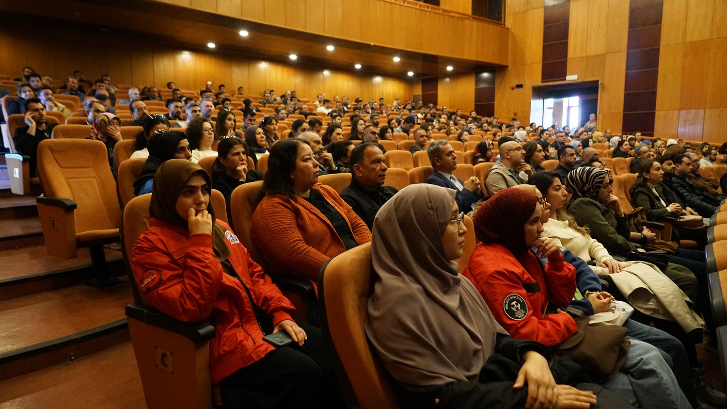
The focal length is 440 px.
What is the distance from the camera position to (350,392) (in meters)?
1.04

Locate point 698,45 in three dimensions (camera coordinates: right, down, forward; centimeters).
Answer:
(766, -363, 1009)

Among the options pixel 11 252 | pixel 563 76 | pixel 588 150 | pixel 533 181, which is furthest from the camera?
pixel 563 76

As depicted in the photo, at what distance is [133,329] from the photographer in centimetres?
132

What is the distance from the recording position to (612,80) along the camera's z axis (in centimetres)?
1136

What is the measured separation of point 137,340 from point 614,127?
498 inches

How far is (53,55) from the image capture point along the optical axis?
9.10 m

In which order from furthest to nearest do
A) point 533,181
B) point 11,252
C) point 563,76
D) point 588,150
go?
point 563,76
point 588,150
point 11,252
point 533,181

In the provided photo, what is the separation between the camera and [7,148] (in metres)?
4.62

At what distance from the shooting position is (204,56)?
11.1m

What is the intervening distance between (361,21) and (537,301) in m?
9.33

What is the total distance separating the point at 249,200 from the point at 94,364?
928 millimetres

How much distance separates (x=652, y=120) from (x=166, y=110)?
11.0 metres

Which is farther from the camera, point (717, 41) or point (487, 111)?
point (487, 111)

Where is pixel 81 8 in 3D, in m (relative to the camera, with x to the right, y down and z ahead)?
(-4.93, -3.41, 7.70)

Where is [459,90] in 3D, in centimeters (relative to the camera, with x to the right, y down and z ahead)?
(312, -372, 1438)

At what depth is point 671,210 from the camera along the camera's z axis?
341 centimetres

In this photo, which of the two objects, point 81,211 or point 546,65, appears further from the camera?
point 546,65

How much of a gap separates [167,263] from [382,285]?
64 cm

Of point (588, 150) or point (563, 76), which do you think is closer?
point (588, 150)

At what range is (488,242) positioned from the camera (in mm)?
1497

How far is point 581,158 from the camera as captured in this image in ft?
14.9

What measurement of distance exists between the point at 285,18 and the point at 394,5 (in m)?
2.92
